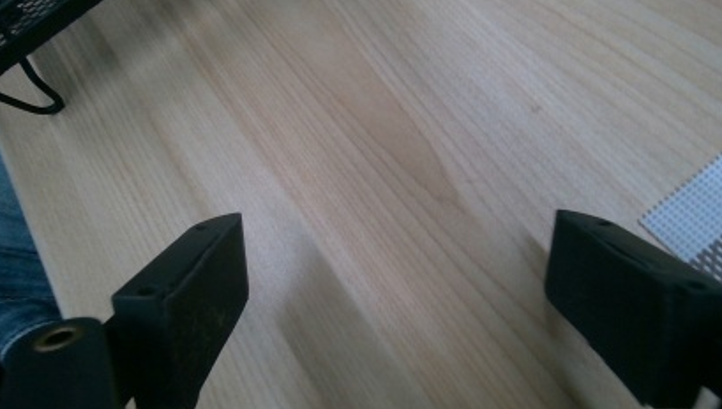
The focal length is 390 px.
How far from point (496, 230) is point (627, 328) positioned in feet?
0.148

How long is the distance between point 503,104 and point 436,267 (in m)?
0.054

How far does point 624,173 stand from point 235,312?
0.108 m

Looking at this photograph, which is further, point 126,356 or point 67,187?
point 67,187

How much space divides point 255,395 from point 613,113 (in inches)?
5.12

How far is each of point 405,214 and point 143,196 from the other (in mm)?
90

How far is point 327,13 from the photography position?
5.52 inches

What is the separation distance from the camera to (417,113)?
0.122 m

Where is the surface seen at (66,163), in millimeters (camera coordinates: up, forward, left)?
(15, 143, 110)

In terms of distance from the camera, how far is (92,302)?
0.407ft

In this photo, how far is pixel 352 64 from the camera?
132 mm

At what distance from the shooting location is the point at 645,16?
11.7 cm

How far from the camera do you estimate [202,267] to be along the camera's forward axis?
7.1 cm

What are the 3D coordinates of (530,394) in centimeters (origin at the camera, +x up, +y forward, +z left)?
(-4.7, 9.4, -4.2)

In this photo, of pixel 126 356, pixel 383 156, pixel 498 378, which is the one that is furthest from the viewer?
pixel 383 156

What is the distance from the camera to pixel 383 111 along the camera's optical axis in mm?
124

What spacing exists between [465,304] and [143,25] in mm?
163

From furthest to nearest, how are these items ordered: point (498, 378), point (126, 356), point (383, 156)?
point (383, 156) → point (498, 378) → point (126, 356)

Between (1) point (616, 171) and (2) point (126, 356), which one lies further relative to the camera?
(1) point (616, 171)

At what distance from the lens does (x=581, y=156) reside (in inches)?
4.26

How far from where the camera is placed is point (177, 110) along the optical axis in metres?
0.140

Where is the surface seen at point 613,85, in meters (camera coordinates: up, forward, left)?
(0.036, 0.113, -0.075)

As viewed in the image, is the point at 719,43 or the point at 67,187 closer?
the point at 719,43
